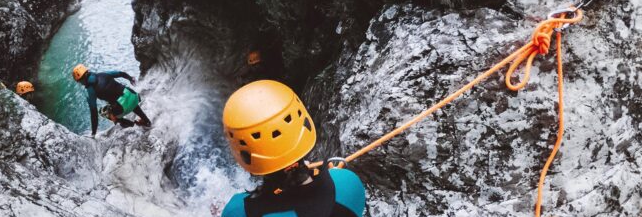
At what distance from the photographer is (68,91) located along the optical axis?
11.0 m

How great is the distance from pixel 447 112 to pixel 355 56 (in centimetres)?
94

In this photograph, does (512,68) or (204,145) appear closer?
(512,68)

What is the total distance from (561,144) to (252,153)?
73.2 inches

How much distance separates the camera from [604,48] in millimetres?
2808

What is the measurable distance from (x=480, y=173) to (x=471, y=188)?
4.3 inches

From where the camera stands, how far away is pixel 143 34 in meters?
8.30

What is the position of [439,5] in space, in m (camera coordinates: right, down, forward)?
(0.81, -0.71, 3.23)

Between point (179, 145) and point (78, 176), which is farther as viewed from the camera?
point (179, 145)

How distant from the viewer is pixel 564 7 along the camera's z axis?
2.82m

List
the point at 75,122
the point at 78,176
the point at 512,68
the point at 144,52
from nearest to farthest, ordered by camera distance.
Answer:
the point at 512,68
the point at 78,176
the point at 144,52
the point at 75,122

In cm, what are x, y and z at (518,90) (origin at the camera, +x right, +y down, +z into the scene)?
(118, -11, 281)

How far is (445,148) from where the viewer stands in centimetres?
293

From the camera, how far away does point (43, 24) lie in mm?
13211

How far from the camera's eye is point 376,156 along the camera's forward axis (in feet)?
10.1

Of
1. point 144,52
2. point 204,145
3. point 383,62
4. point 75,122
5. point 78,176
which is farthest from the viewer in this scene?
point 75,122

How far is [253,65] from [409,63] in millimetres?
4108

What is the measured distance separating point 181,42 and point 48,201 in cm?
468

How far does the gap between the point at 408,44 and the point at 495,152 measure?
3.01 ft

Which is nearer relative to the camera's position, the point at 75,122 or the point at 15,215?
the point at 15,215

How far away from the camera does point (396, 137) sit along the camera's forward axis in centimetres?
302

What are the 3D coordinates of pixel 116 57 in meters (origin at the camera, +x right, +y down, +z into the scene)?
(-5.27, -1.31, 12.00)

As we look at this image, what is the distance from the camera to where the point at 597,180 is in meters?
2.74
